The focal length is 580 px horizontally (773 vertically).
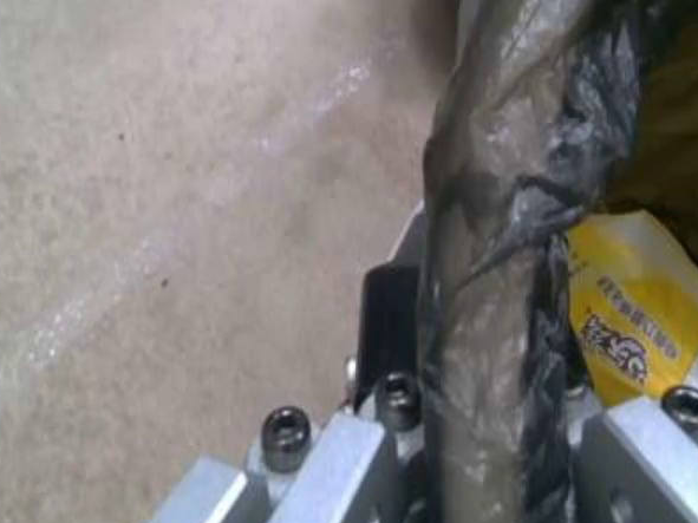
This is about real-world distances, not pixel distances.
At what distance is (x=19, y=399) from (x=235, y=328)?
17.7 centimetres

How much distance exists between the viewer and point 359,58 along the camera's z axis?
752 millimetres

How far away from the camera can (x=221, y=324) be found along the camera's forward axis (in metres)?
0.545

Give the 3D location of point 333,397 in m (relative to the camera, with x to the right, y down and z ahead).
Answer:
(-0.012, 0.088, 0.510)

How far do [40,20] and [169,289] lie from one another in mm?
409

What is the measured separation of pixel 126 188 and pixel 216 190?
93 millimetres

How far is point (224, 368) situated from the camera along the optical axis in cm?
52.0

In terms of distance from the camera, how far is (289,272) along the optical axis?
576mm

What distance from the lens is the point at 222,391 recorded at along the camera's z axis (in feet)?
1.672

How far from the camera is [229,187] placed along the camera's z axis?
63.2 cm

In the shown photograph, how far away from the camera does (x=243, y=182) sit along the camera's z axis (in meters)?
0.637

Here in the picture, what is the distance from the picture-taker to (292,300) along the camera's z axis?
0.558 metres

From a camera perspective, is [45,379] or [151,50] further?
[151,50]

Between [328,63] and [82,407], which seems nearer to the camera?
[82,407]

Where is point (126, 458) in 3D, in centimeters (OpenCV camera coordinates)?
(-17.5, 11.7, 47.9)

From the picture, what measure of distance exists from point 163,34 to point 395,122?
1.066 ft

